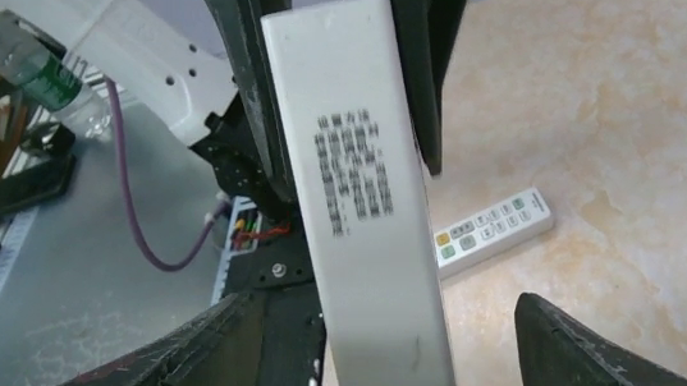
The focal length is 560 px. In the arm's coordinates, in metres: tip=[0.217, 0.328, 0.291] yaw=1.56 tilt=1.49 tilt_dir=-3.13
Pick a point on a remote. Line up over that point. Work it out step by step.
Remote: at (517, 219)
Spot straight below the gripper: (384, 306)
Error right in the image ≈ 0.017 m
Error up in the image ≈ 0.201 m
Image right, in the arm's axes = (cos(yaw), sin(yaw)) = (cos(1.56), sin(1.56)) = (0.011, 1.000)
Image up, in the arm's axes = (-sin(yaw), cos(yaw)) = (-1.000, 0.011)
Move = error right · image right + error up · image up = 0.017 · (0.011, 1.000) + 0.201 · (-1.000, 0.011) = (-0.201, 0.019) m
New position = tip + move = (0.217, 0.328) + (-0.201, 0.019) = (0.016, 0.347) m
Distance to move = √((-0.201)² + 0.019²) = 0.202 m
Lined up to begin with (within 0.02 m)? 0.202 ≥ 0.02, so no
